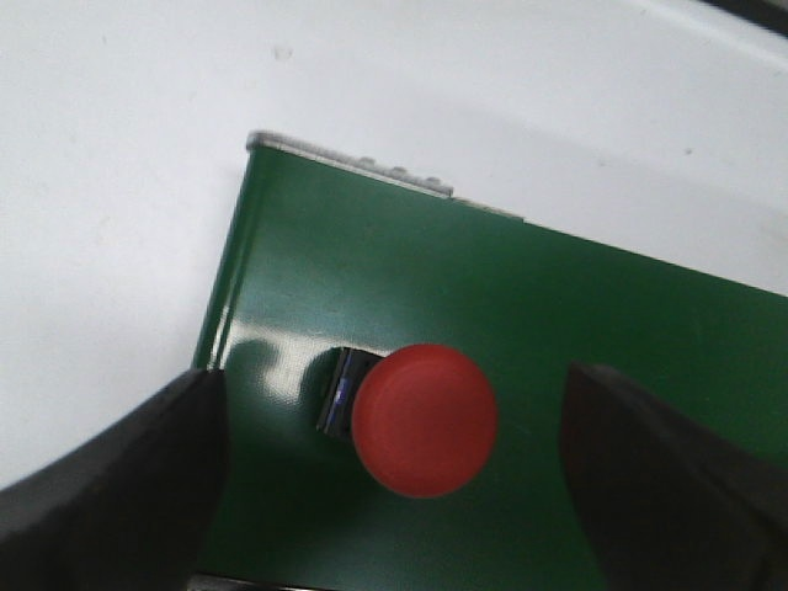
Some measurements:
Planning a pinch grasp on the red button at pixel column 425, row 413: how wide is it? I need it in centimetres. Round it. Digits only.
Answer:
4
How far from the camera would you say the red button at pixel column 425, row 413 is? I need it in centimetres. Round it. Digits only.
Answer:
16
